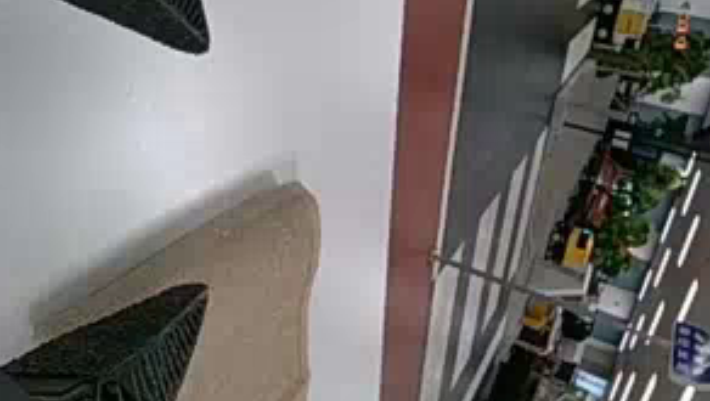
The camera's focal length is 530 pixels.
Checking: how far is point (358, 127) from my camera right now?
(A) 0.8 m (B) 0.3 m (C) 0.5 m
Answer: C
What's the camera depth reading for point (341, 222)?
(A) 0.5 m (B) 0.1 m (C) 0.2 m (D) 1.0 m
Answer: A
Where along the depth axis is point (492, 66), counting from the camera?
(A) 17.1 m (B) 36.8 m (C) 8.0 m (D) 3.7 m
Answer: D
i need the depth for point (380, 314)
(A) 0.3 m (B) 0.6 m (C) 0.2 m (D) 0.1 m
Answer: B
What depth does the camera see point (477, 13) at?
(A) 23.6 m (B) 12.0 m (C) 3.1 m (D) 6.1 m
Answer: C
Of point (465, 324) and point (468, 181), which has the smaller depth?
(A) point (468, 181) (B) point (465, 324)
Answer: A
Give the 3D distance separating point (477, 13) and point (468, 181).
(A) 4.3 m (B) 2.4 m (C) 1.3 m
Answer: C
